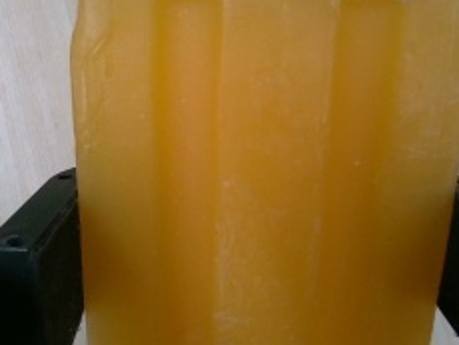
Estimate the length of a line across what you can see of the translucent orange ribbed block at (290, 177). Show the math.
Actual span ≈ 6.6 cm
Opposite edges: (76, 177), (456, 177)
Span in pixels = 456 - 76 = 380 px
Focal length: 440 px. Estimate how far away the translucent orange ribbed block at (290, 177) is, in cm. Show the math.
Distance from the camera = focal length · actual span / span in pixels = 440 · 6.6 / 380 = 7.6 cm
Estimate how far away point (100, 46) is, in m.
0.069
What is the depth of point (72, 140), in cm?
20.4
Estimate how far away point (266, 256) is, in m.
0.073
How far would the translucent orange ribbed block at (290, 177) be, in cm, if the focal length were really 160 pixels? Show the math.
Distance from the camera = focal length · actual span / span in pixels = 160 · 6.6 / 380 = 2.8 cm
